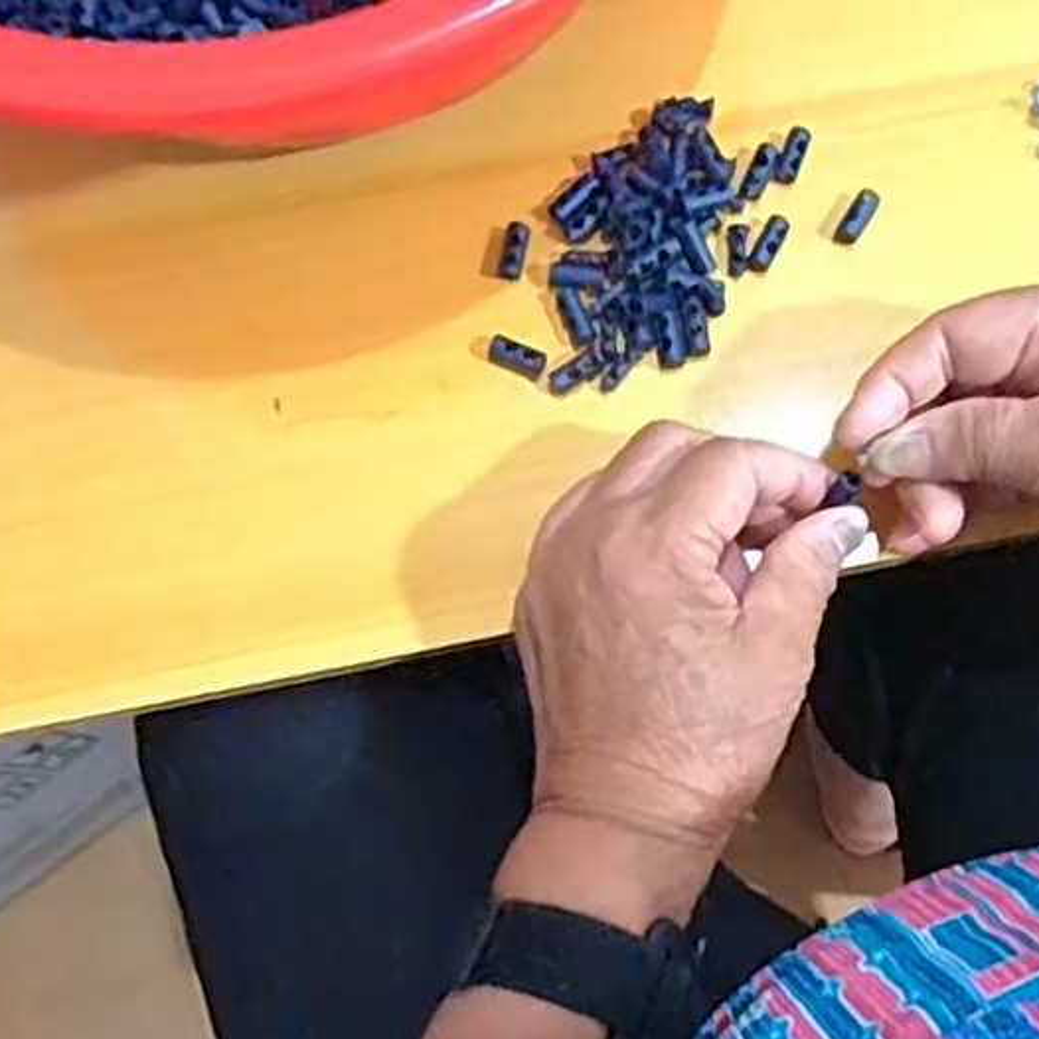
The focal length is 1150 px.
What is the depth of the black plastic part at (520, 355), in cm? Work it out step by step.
Endpoints: (487, 344), (544, 369)
Physical size ≈ 2.0 cm
Apparent size = √((544 - 487)² + (369 - 344)²) = 62 px
Distance = focal length × physical size / apparent size = 1150 × 2.0 / 62 = 37.1 cm
